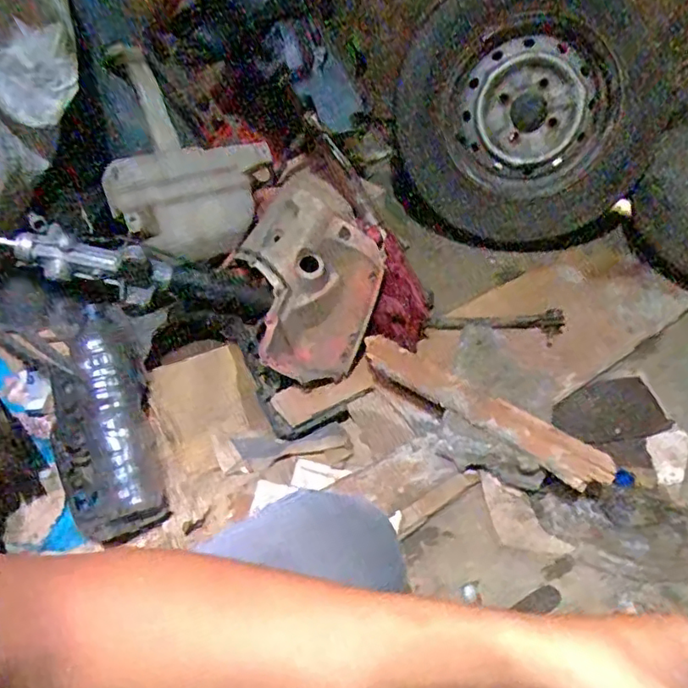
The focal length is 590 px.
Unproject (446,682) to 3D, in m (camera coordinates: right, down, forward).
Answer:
(0.049, 0.162, 0.283)

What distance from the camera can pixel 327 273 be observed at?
986 millimetres

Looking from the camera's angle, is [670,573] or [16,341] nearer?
[670,573]

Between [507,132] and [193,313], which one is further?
[507,132]

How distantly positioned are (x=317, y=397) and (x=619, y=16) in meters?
0.933

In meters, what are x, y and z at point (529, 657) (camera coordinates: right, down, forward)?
(0.085, 0.144, 0.272)

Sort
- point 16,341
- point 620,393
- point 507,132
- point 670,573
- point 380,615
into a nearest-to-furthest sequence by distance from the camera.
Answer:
point 380,615
point 670,573
point 16,341
point 620,393
point 507,132

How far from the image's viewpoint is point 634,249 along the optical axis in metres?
1.331

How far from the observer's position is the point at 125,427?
2.809 feet

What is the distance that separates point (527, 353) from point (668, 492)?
0.305 metres

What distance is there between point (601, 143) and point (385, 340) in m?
0.690

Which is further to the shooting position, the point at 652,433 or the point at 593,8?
the point at 593,8

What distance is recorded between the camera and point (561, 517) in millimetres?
880

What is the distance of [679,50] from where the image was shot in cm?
119.6

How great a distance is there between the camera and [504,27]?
1.139 m

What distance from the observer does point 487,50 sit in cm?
114.8

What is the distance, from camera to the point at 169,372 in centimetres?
97.3

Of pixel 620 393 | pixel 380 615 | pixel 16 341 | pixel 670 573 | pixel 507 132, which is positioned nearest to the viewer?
pixel 380 615

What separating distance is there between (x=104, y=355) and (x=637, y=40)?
115.7 cm

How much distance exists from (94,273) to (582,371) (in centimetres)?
84.3

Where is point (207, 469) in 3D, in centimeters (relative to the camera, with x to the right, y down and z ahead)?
(-20.8, 19.1, 89.9)

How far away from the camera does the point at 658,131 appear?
1277mm

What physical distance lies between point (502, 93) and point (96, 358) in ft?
3.031
